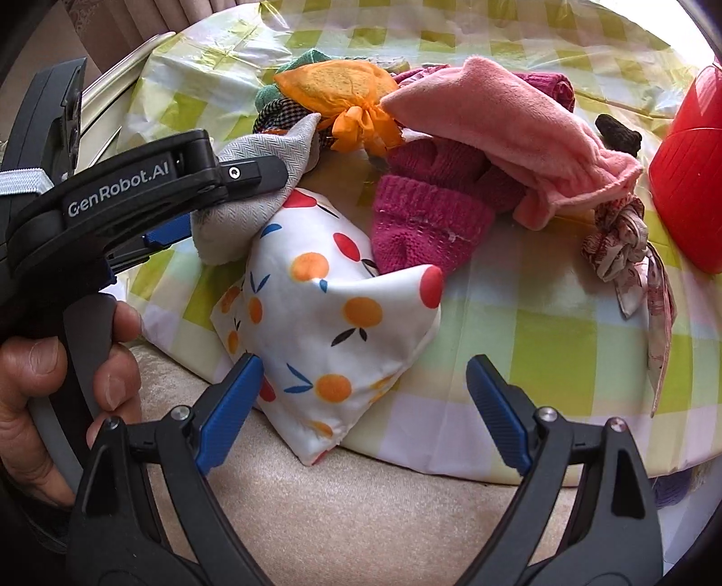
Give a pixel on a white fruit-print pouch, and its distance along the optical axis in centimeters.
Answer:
[325,311], 9.9 centimeters

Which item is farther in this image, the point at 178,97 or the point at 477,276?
the point at 178,97

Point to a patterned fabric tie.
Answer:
(631, 257)

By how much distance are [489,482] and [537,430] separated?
6.9cm

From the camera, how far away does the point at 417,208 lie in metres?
0.133

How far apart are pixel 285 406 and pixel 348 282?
0.065 meters

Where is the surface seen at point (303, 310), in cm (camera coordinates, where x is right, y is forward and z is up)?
(-2.3, 10.1, -1.1)

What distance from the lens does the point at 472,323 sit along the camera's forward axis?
13.9 cm

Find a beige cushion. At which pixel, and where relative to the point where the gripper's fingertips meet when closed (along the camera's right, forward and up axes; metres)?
(361, 518), offset (-0.002, -0.050, -0.058)

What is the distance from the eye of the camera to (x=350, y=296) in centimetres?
9.6

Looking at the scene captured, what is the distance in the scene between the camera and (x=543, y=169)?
0.100 meters

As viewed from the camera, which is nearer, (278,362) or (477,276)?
(278,362)

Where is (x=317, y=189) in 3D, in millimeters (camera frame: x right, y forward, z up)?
(-37, 208, 71)

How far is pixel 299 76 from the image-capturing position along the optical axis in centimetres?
16.9

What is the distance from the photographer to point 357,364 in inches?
4.09

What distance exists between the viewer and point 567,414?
0.104 meters

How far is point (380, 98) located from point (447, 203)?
0.296 ft

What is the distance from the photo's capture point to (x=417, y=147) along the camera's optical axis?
0.473 feet

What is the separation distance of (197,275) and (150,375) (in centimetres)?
9.2

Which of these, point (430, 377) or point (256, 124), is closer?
point (430, 377)
